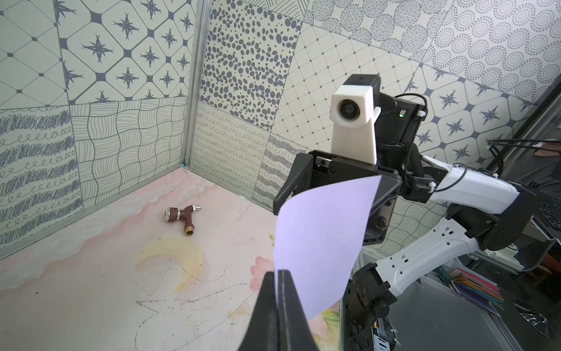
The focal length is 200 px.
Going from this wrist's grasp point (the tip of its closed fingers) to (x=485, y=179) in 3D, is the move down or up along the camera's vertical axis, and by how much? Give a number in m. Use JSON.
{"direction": "up", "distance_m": 0.037}

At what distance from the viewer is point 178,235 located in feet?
1.84

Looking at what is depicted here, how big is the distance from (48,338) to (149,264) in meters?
0.17

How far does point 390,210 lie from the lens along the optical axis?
0.618 feet

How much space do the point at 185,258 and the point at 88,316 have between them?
0.19m

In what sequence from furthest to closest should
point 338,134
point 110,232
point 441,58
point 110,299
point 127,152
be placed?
point 127,152
point 441,58
point 110,232
point 110,299
point 338,134

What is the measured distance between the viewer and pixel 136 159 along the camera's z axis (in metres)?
0.65

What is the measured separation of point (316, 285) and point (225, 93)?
0.76 m

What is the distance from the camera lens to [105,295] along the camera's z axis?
39.5 cm

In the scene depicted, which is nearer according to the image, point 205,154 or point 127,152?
point 127,152

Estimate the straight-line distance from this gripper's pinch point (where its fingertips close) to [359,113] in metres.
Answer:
0.15

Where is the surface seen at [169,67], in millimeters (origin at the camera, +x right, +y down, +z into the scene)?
(-349, -315, 640)

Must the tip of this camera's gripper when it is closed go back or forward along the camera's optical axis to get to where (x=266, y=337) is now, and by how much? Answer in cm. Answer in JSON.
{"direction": "back", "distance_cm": 3.6}

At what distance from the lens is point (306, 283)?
11.0 centimetres

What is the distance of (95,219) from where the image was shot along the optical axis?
519mm

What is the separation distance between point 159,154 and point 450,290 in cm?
118.4

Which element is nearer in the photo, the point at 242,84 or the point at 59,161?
the point at 59,161

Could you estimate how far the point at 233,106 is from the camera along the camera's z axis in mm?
763

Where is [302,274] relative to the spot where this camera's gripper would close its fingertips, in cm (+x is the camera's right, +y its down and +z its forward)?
(1.4, 0.2, 1.1)

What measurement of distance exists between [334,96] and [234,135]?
664mm

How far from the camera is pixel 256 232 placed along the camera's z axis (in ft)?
2.17

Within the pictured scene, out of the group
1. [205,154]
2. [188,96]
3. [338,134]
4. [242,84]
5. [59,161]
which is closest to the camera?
[338,134]

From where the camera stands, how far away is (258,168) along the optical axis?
82.1cm

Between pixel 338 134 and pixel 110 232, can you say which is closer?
pixel 338 134

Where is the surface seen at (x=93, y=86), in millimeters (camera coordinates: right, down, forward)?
(-428, -185, 459)

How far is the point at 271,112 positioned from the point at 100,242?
1.965 feet

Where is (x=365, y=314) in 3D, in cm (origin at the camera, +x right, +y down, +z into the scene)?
(21.3, 32.2, 47.1)
